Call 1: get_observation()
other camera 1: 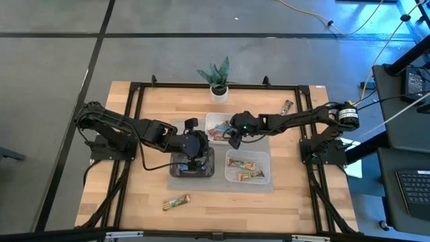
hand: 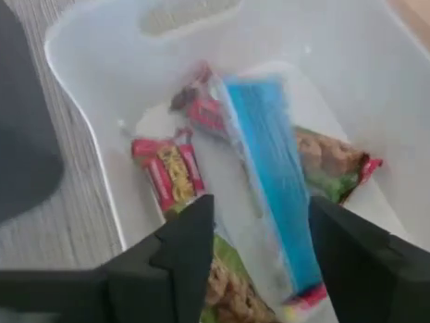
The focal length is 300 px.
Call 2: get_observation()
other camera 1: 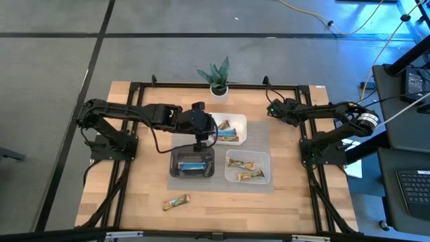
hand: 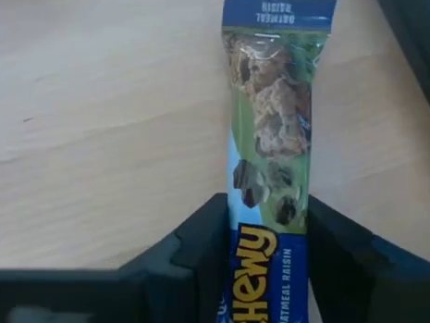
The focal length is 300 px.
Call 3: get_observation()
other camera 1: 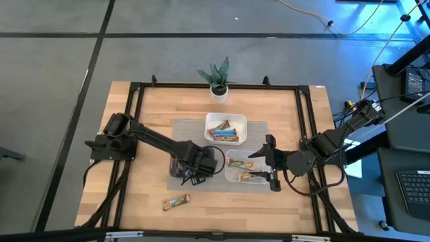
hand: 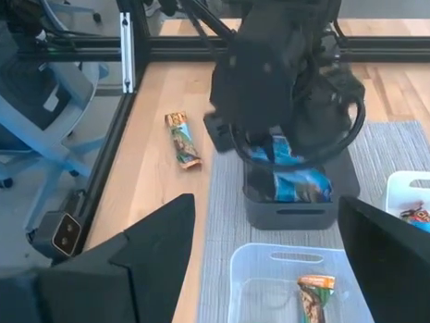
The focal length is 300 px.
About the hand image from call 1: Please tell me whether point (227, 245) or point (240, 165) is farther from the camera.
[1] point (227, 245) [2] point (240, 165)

[2]

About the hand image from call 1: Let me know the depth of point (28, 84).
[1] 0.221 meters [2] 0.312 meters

[1]

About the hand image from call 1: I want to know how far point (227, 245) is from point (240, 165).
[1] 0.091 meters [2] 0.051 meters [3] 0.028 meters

[2]

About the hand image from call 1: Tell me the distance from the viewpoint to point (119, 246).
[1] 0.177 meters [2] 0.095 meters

[1]

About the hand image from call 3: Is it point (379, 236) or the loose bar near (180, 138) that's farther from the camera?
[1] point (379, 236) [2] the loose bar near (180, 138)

[2]

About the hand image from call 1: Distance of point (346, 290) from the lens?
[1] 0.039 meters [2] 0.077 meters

[2]

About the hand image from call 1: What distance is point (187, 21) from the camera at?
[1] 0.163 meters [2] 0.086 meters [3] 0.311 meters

[1]

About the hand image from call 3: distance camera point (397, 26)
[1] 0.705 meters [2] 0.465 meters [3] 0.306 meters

[1]

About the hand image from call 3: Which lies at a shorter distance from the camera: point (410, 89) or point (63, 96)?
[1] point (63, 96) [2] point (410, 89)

[2]

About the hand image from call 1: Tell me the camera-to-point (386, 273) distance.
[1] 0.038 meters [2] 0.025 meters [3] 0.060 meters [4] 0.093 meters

[3]

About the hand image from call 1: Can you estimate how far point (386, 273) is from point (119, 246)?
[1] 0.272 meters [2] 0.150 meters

[2]

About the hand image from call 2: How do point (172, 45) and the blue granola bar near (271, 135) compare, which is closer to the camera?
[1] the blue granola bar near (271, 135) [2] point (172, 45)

[1]

